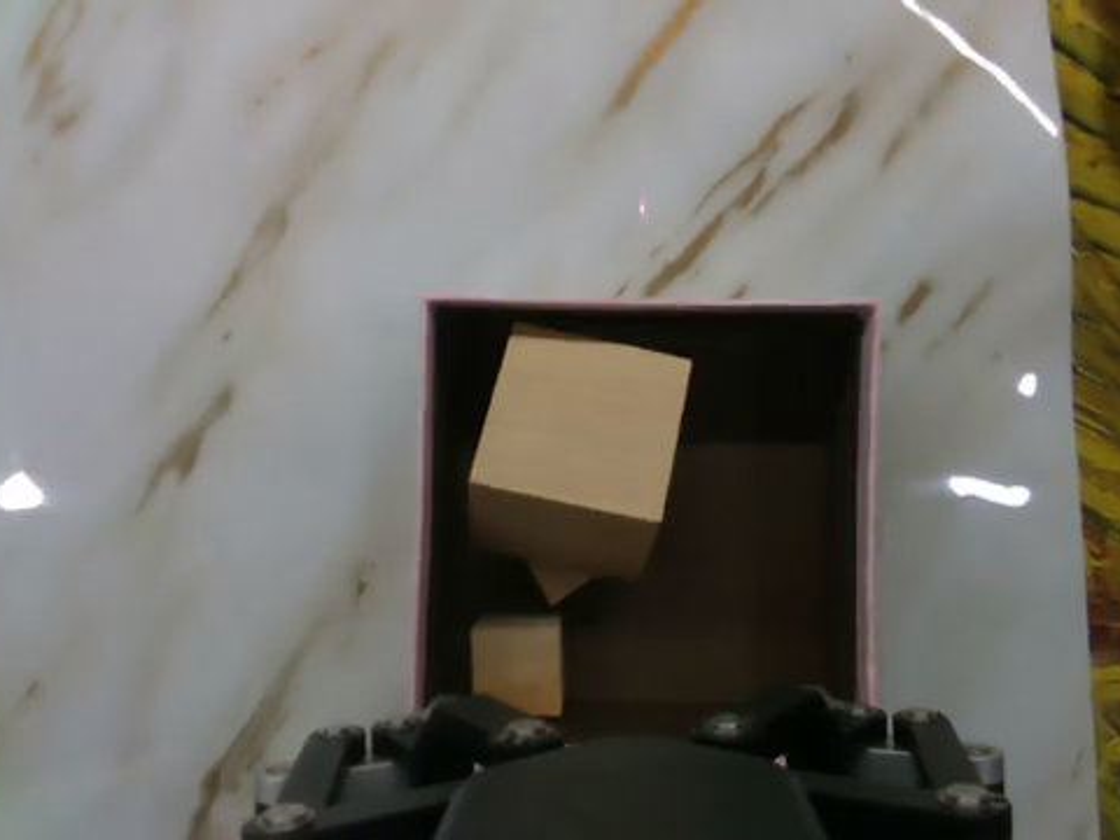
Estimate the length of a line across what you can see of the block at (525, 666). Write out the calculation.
Real size ~ 3.0 cm
Endpoints: (472, 666), (561, 666)
Size in pixels = 561 - 472 = 89 px
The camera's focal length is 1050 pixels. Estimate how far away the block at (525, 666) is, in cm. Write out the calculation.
Depth = focal length * real size / size in pixels = 1050 * 3.0 / 89 = 35.4 cm
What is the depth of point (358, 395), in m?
0.394
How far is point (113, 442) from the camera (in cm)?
38.9
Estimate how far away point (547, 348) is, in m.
0.337
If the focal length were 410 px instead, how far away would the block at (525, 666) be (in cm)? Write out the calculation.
Depth = focal length * real size / size in pixels = 410 * 3.0 / 89 = 13.8 cm
